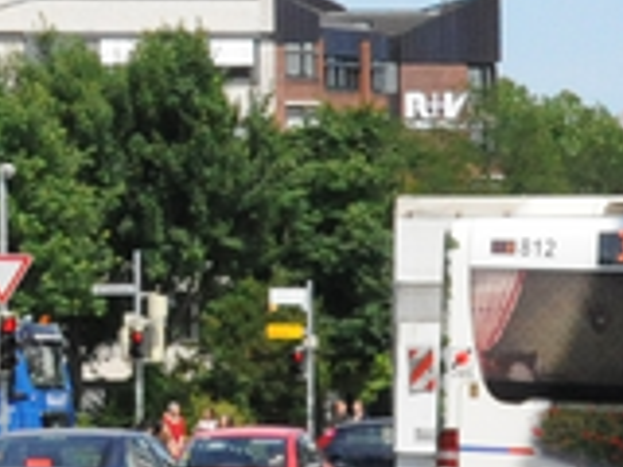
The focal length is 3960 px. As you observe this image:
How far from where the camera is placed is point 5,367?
48.3m

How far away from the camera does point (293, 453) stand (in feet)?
136

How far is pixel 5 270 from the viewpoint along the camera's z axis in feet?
166

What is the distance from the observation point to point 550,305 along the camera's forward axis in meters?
21.9

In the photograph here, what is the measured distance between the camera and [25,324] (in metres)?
63.5

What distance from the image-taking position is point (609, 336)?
71.4 feet

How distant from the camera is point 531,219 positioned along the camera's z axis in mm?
22114

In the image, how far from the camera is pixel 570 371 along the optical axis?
21.8 metres

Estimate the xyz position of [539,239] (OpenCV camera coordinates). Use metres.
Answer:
(1.24, 0.03, 21.99)

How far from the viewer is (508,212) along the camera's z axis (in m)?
22.3
